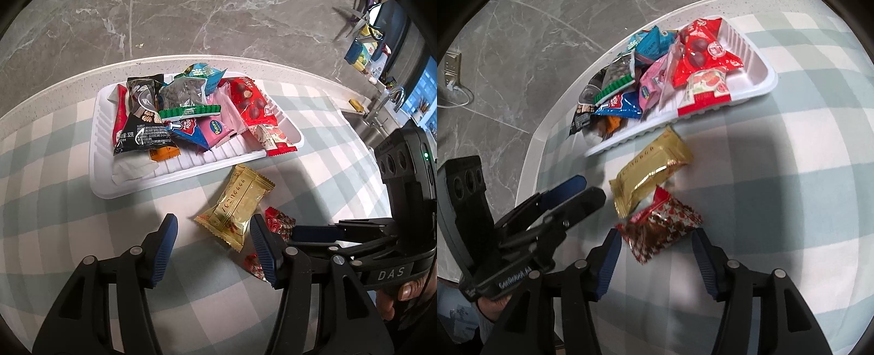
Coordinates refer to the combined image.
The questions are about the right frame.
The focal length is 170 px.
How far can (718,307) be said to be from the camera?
99 mm

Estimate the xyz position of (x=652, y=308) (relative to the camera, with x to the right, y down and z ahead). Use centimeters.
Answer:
(-0.4, 11.6, 13.1)

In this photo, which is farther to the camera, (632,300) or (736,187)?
(632,300)

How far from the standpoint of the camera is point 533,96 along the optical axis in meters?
0.315

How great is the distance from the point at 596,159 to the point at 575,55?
0.239 meters

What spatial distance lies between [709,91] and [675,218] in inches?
3.92

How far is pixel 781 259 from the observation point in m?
0.083

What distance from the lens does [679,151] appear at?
5.54 inches

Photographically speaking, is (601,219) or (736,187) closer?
(736,187)

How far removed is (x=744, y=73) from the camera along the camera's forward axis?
5.00 inches

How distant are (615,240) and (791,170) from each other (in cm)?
13.5

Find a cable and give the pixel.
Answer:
[469,94]

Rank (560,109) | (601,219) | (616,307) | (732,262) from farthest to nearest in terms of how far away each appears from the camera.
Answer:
(560,109), (601,219), (616,307), (732,262)

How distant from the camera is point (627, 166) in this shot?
16.2 cm

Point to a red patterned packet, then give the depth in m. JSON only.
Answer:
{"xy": [661, 227], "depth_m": 0.125}

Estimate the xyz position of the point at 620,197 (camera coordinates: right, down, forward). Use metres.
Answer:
(-0.036, 0.009, 0.165)

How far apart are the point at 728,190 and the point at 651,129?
102mm

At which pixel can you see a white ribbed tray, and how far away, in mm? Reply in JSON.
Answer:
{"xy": [762, 84], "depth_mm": 87}

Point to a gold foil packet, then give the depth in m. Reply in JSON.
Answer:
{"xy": [653, 170], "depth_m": 0.146}

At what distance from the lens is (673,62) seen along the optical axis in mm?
144

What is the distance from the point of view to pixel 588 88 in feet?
0.596
